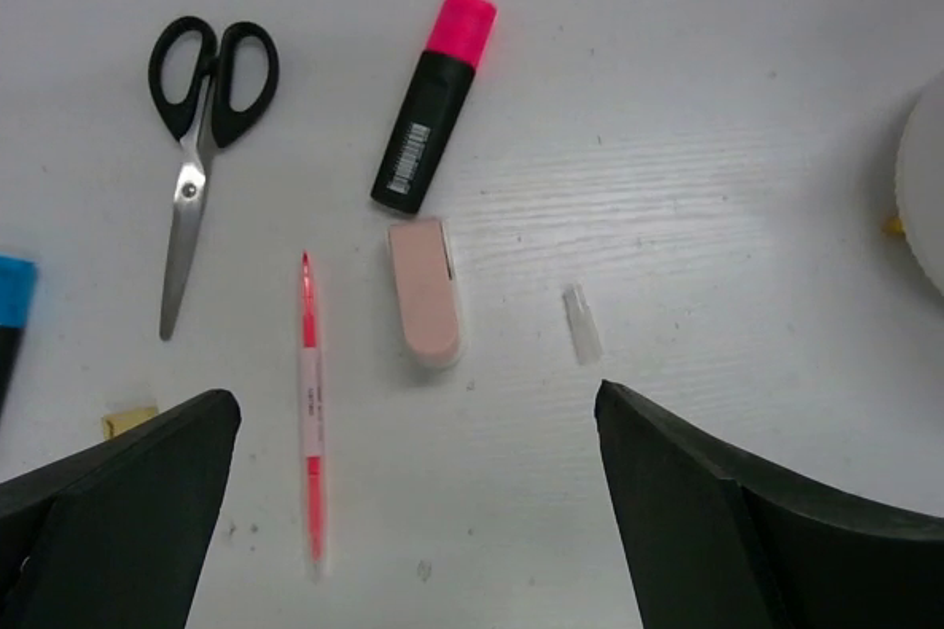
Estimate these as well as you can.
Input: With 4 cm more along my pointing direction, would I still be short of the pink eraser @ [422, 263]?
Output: Yes
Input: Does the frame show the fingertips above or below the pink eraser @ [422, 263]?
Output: Below
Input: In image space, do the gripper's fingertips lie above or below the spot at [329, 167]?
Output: Below
